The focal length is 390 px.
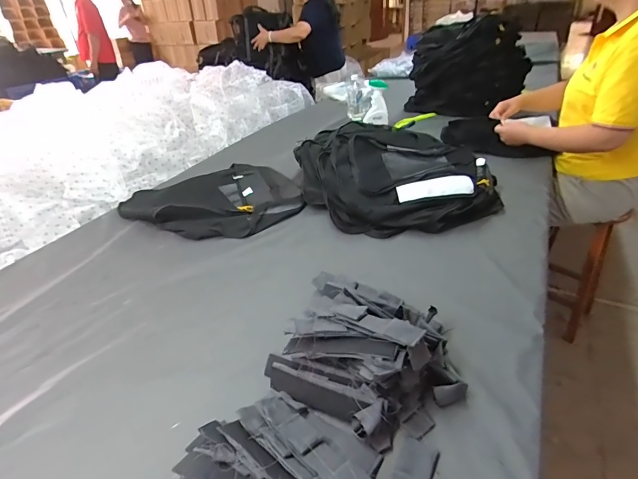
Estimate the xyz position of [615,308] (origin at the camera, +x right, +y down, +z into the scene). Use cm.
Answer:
(129.6, 29.9, 168.3)

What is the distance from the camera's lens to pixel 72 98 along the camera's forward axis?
6.140 feet

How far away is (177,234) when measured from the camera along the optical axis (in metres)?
1.09

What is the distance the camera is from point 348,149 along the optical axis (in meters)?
1.25

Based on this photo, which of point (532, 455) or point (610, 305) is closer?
point (532, 455)

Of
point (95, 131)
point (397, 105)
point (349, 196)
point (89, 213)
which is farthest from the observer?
point (397, 105)

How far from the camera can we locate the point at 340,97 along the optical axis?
263.0 centimetres

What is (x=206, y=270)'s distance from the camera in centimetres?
94.3

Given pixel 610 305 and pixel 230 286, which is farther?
pixel 610 305

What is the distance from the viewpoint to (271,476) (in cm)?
48.0

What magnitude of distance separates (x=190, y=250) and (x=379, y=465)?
0.71 meters

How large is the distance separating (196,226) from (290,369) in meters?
0.61

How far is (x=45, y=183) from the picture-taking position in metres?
1.41

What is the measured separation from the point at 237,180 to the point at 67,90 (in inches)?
46.60

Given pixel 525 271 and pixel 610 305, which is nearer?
pixel 525 271

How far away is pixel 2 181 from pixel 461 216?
5.260 ft

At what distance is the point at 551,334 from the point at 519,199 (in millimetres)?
844

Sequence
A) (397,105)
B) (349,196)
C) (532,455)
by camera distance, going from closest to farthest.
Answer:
(532,455)
(349,196)
(397,105)

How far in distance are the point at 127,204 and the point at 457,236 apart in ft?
3.44

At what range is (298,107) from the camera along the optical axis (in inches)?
97.57

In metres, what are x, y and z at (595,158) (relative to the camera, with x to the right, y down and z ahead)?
(0.869, -0.255, 1.210)

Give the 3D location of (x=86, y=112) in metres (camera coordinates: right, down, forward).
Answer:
(-1.035, -0.564, 1.717)

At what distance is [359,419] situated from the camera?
0.54 meters
